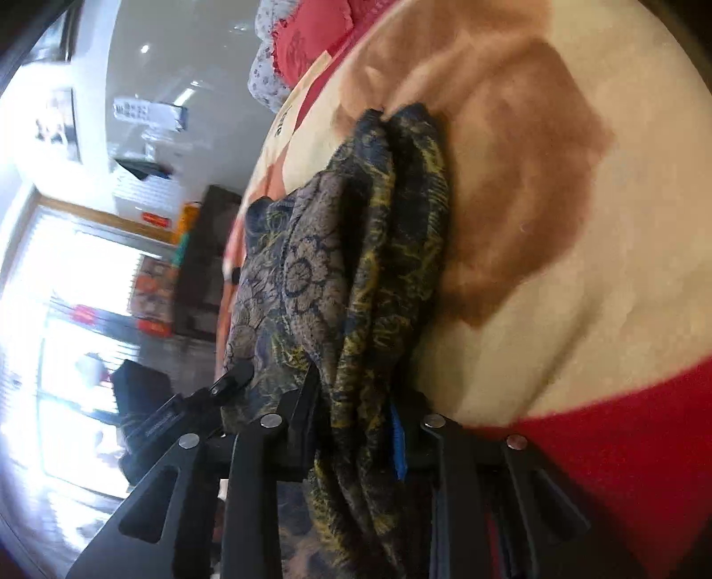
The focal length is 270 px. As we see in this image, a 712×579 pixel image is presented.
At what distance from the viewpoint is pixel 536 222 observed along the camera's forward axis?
0.209 ft

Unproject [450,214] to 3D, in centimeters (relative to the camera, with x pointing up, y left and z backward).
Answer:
(2.9, -3.2, -8.8)

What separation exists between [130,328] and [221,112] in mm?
1859

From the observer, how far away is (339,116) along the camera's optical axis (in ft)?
0.467

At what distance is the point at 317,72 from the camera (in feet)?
0.982

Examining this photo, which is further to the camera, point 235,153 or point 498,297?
point 235,153

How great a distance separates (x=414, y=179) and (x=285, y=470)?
0.101m

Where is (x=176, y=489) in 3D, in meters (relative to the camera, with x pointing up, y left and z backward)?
(-0.045, 0.042, -0.042)

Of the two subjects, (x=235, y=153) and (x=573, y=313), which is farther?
(x=235, y=153)

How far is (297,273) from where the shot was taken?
0.099 m

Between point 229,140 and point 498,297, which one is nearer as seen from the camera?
point 498,297

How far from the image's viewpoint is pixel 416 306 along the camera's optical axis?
85mm

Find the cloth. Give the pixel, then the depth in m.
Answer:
(356, 276), 0.086 m

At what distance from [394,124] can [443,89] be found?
0.027m

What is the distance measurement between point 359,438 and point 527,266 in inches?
2.88

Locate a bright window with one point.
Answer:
[76,312]

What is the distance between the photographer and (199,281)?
1433 millimetres

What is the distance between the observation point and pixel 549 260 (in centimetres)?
6.0

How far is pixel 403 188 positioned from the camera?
9.1cm
